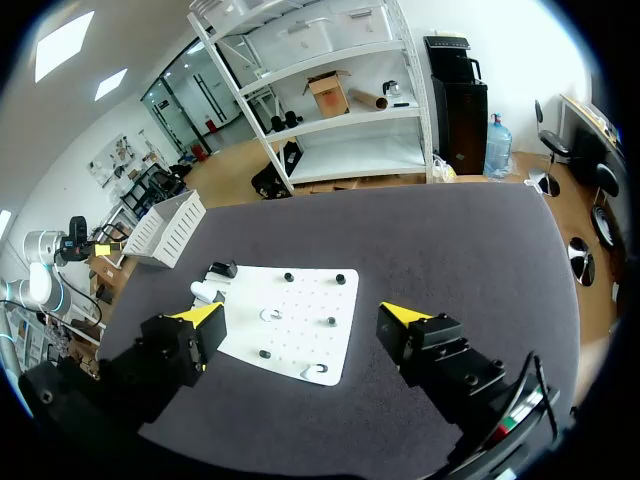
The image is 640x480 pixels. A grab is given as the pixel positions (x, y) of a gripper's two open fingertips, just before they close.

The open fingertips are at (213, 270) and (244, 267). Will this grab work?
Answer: Yes

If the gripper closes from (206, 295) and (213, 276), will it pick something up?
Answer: No

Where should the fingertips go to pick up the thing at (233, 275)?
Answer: [[218, 281], [227, 262]]

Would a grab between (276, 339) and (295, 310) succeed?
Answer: No

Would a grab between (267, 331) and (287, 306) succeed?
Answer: Yes

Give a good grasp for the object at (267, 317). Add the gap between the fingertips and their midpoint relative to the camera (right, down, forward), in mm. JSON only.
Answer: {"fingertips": [[266, 340], [281, 296]], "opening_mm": 68, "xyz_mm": [-46, 117, 273]}

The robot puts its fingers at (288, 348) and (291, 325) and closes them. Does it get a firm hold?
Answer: No

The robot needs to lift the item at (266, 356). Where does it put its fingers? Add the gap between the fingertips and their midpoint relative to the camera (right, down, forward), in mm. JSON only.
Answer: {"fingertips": [[265, 366], [268, 344]], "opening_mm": 31, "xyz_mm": [-54, 163, 244]}

